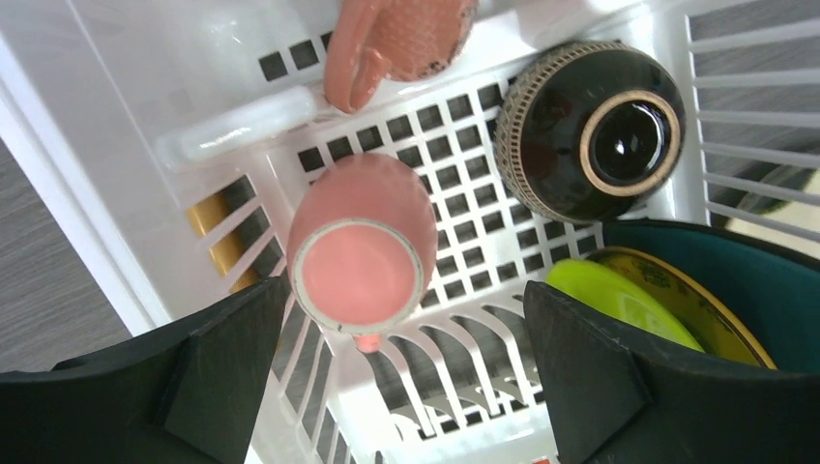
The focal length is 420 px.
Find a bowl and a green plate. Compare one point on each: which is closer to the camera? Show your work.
Bowl: at (590, 130), depth ≈ 20.9 cm
Green plate: at (585, 279), depth ≈ 24.0 cm
Compare the depths: 20.9 < 24.0
Closer: bowl
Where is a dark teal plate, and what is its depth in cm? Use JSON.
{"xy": [761, 277], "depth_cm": 18.1}
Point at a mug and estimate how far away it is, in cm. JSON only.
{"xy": [399, 38], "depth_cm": 17.6}
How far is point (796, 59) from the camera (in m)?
0.275
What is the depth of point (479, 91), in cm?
26.1
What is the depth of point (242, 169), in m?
0.234
